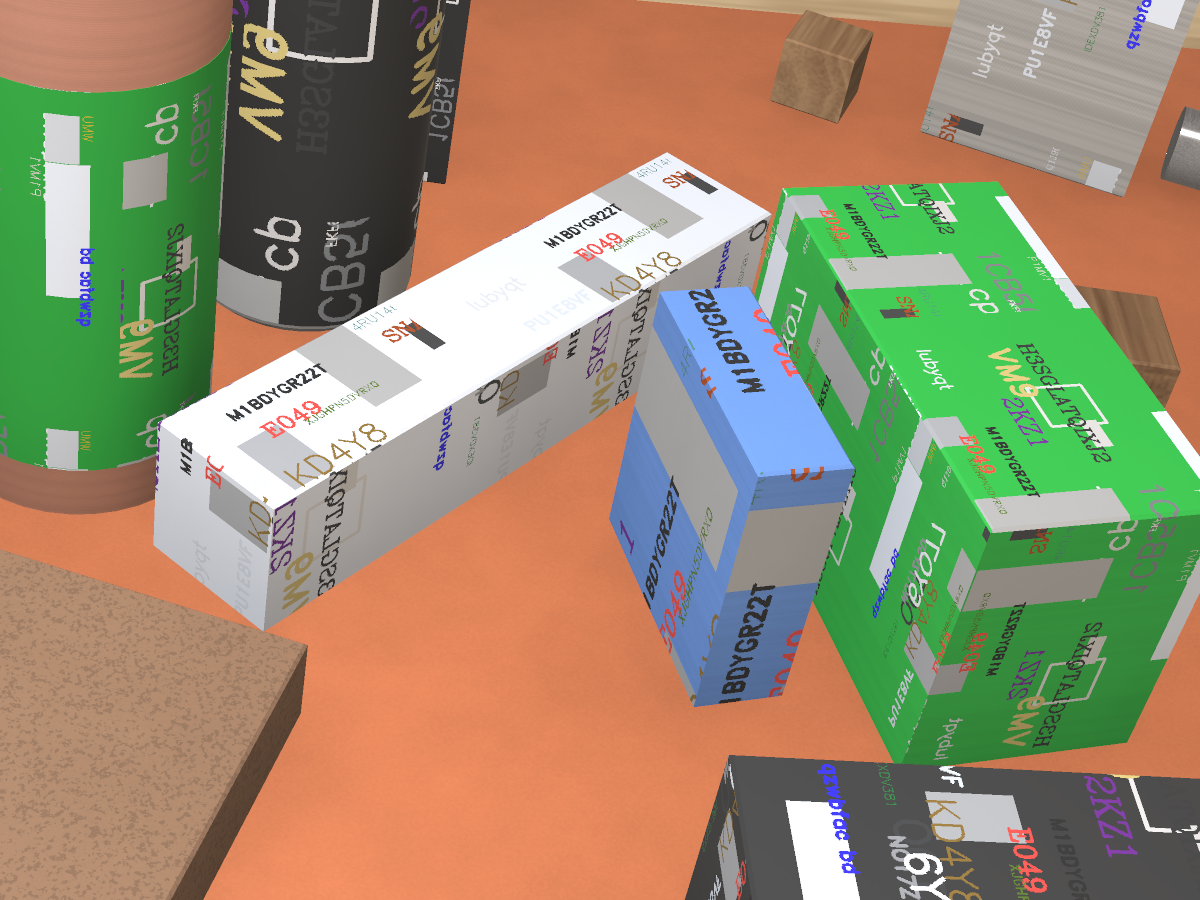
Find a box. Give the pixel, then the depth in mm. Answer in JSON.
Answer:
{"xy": [981, 475], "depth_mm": 474}

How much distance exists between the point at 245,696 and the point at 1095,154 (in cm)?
39.8

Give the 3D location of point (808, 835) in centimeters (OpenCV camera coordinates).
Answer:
(4.1, 7.6, 41.4)

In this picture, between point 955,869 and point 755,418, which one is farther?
point 755,418

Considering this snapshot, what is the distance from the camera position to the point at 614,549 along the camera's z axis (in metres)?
0.557

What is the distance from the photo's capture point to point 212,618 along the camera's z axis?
0.480 metres

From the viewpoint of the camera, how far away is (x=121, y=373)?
508mm

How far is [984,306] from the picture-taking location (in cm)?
52.5

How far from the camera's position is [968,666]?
49.1 centimetres

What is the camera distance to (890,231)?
1.787 feet

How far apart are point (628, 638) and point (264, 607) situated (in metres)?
0.092

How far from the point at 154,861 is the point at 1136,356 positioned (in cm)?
32.0

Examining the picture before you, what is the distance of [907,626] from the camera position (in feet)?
1.645

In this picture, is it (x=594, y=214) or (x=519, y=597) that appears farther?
(x=594, y=214)

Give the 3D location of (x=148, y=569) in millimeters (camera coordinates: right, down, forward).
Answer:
(-112, 30, 523)

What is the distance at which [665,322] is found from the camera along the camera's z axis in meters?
0.514

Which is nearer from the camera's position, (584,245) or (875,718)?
(875,718)

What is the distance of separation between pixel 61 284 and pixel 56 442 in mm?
49
